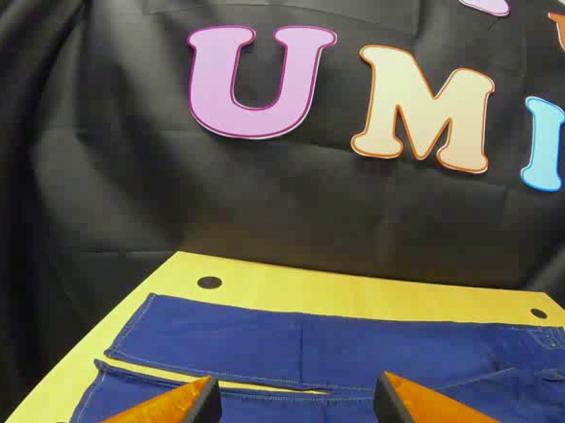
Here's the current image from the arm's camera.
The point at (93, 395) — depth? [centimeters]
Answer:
Looks like 27.1 centimeters.
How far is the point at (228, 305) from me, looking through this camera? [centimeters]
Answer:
The point at (228, 305) sits about 54.3 centimeters away.
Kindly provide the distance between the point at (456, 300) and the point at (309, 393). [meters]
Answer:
It comes to 0.488 meters.
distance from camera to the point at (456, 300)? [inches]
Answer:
Depth: 24.7 inches.
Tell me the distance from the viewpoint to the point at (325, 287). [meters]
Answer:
Around 0.652 meters.
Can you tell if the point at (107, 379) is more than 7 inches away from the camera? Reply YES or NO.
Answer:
YES
